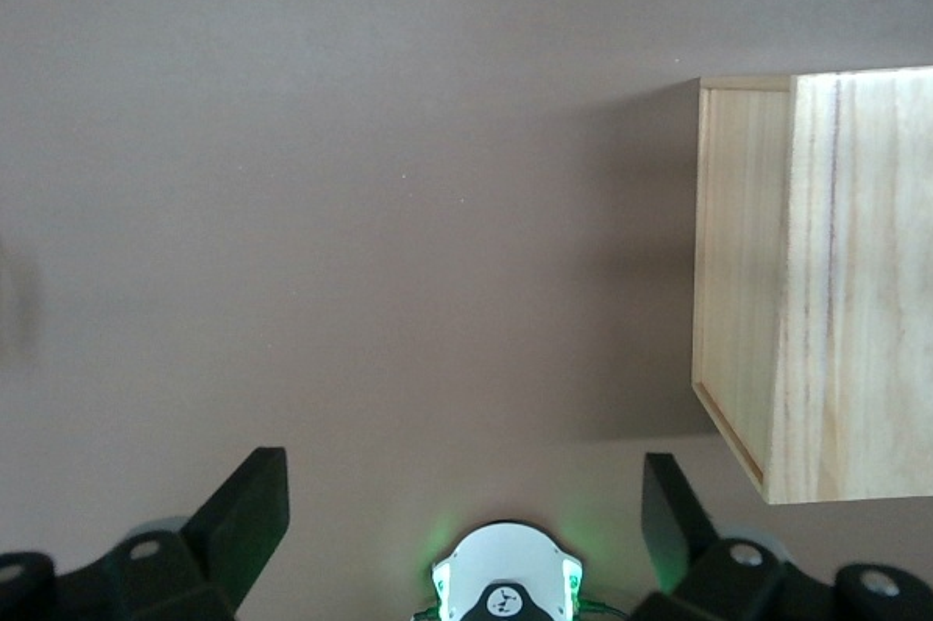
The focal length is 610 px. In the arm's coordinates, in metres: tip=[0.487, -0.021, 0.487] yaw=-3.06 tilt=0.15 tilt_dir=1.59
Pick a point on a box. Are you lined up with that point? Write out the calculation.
Box: at (874, 284)
Going straight down, the gripper lands at: (498, 208)
Gap right in the picture ≈ 0.282 m
Gap up in the picture ≈ -0.030 m
Picture right, in the arm's axes = (cos(yaw), sin(yaw)) = (cos(-3.06), sin(-3.06)) = (-0.997, -0.082)
Picture up, in the arm's axes = (-sin(yaw), cos(yaw)) = (0.082, -0.997)
Move = gap right × picture right + gap up × picture up = 0.282 × (-0.997, -0.082) + (-0.030) × (0.082, -0.997) = (-0.284, 0.007) m
New position = tip + move = (0.487, -0.021) + (-0.284, 0.007) = (0.203, -0.014) m
Length of the move = √((-0.284)² + 0.007²) = 0.284 m
Lined up (within 0.02 m)? 0.284 ≥ 0.02, so no
